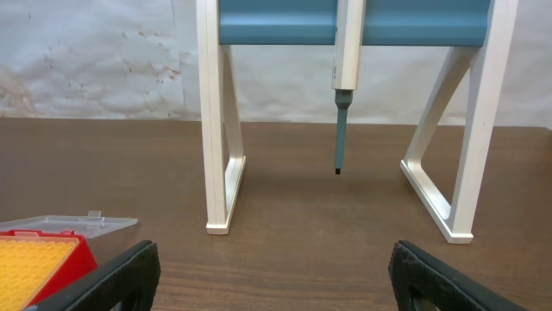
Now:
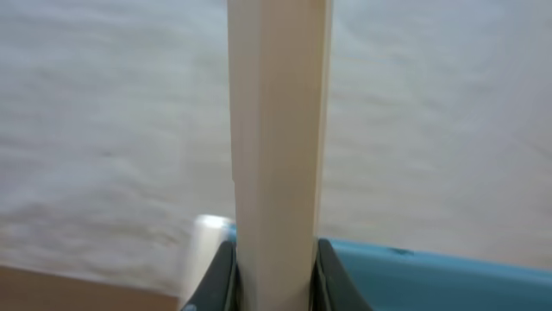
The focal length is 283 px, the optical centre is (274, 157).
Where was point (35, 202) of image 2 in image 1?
[44, 56]
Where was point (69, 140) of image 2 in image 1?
out of view
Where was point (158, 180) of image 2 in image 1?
[151, 15]
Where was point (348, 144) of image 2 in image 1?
out of view
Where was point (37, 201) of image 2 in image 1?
[46, 55]
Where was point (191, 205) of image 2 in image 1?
[186, 36]
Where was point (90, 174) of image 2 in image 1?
[86, 18]
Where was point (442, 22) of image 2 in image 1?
out of view
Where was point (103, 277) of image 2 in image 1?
[126, 116]
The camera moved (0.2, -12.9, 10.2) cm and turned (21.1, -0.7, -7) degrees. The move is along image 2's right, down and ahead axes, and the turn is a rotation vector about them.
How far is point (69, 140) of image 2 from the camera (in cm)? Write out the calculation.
Match in image 1: out of view, so can't triangulate
Depth by eye ~ 52.3 cm
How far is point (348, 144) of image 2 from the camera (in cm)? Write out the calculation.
Match in image 1: out of view, so can't triangulate
Depth by eye ~ 47.8 cm
